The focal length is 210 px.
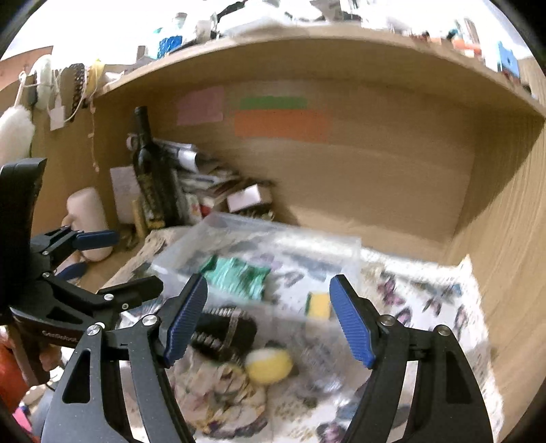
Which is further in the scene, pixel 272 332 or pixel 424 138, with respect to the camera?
pixel 424 138

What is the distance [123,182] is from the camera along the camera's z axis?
39.6 centimetres

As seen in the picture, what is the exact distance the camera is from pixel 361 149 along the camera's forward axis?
35.1cm

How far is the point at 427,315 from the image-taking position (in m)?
0.219

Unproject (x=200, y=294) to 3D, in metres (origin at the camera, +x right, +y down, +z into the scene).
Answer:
(-0.035, 0.036, 0.103)

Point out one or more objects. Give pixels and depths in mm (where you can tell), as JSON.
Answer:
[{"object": "crumpled floral cloth", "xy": [218, 392], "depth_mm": 136}, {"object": "box", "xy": [256, 252], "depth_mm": 386}, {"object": "wooden side wall", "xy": [505, 239]}]

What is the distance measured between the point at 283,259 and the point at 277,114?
0.284 m

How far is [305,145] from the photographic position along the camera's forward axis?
390 mm

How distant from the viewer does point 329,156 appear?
1.256ft

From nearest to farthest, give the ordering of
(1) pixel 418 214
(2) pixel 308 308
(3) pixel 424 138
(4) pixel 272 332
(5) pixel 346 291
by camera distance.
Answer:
(5) pixel 346 291, (4) pixel 272 332, (2) pixel 308 308, (3) pixel 424 138, (1) pixel 418 214

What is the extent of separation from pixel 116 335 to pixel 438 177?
0.486 meters

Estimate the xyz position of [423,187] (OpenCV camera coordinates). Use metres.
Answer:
(0.306, -0.075, 0.327)

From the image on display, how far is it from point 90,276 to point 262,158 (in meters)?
0.446

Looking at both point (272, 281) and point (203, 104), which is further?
point (203, 104)

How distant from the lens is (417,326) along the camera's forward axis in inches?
8.40

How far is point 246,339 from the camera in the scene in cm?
18.9

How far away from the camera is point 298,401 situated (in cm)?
15.8

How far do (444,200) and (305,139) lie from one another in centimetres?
31.4
